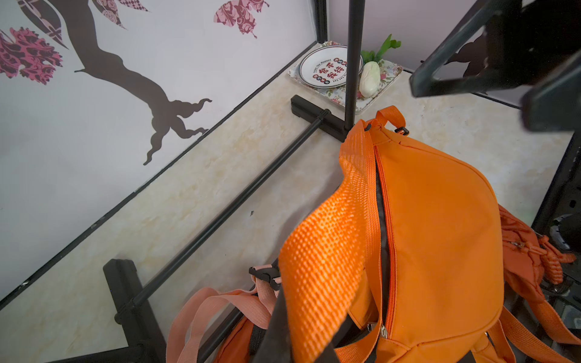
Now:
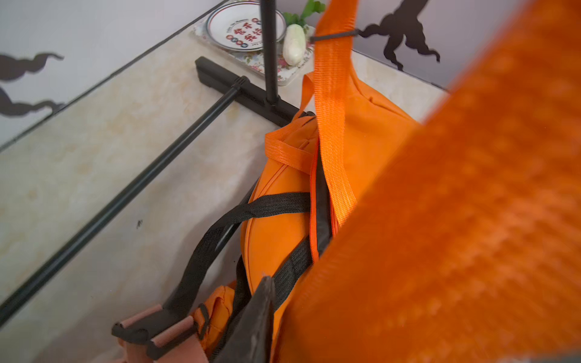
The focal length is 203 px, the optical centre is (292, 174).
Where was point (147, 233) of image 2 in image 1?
[257, 220]
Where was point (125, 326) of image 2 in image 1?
[256, 269]
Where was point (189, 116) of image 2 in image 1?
[284, 139]
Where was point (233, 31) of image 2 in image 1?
[318, 71]
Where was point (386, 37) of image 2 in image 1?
[466, 63]
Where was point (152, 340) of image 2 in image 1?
[273, 279]
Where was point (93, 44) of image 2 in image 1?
[227, 90]
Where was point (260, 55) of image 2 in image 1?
[340, 89]
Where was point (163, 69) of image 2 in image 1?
[267, 104]
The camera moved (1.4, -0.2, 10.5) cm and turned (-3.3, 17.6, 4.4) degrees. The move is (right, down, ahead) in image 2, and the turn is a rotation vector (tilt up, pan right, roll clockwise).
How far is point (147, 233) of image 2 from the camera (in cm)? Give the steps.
Same point in image 1: (257, 220)
Lens distortion: small
With the camera's turn undone = (257, 220) rotated by (3.3, -17.6, -4.4) degrees = (192, 217)
Disparity in x = 192 - 147 = 45 px
Pixels from centre = 192 - 292 = -100 px
Depth = (focal length * move right - pixels from centre * move ahead) / disparity = (203 * 1.4 - (-100) * 10.5) / 45 = (284.2 - (-1050)) / 45 = 1334.2 / 45 = 29.6 cm
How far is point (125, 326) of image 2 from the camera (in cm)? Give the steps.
Same point in image 1: (256, 269)
Lens distortion: small, but non-square pixels can throw off triangulation
Estimated depth: about 17.9 cm
